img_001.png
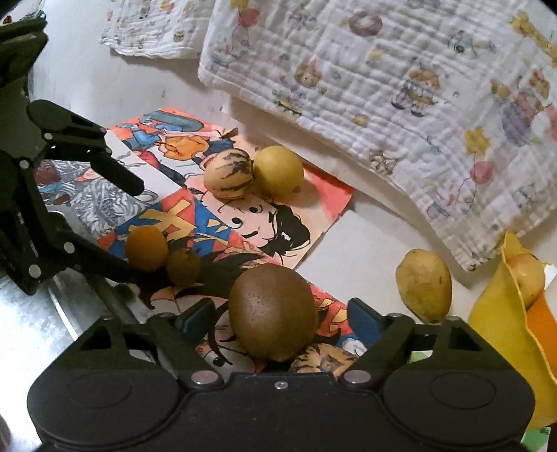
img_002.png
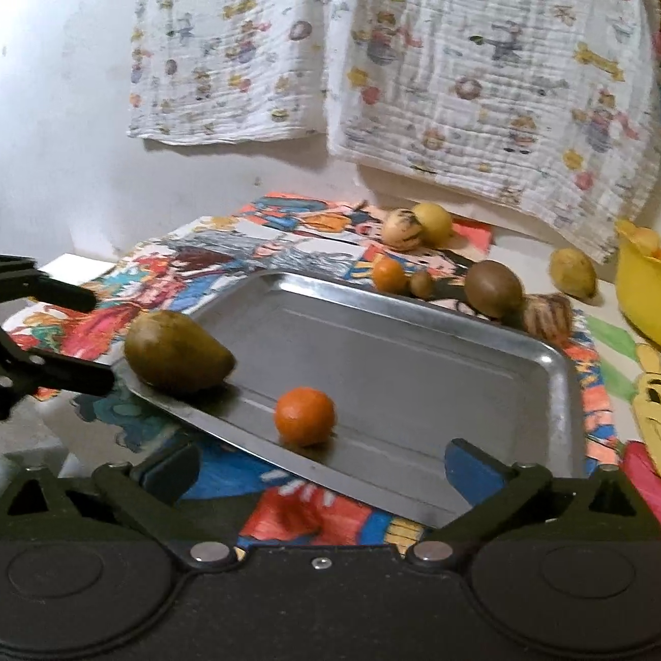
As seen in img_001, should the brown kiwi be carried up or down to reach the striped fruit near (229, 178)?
Up
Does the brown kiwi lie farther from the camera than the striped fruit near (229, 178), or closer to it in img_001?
Closer
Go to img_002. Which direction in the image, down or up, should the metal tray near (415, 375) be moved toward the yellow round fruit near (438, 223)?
Up
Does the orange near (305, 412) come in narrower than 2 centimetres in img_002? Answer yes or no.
No
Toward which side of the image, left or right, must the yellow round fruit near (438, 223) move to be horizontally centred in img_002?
Left
